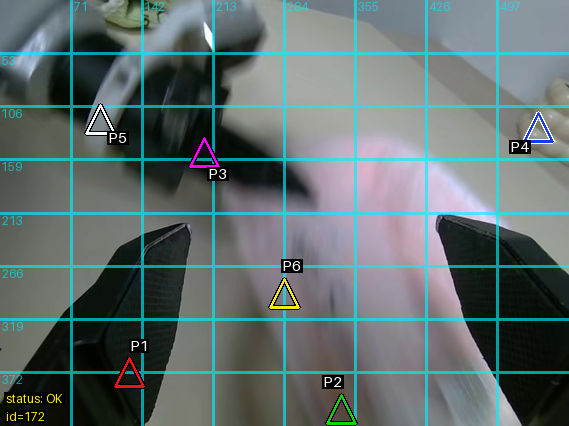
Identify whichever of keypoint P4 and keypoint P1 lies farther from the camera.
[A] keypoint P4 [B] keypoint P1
[A] keypoint P4
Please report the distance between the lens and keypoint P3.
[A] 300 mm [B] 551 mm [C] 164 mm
[C] 164 mm
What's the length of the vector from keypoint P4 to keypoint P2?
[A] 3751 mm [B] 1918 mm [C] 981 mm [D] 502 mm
[D] 502 mm
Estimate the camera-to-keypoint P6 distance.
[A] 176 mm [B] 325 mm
[A] 176 mm
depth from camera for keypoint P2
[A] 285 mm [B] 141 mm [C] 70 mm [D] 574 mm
[B] 141 mm
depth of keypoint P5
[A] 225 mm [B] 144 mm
[B] 144 mm
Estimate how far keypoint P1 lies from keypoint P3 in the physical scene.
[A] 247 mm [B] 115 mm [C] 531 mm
[B] 115 mm
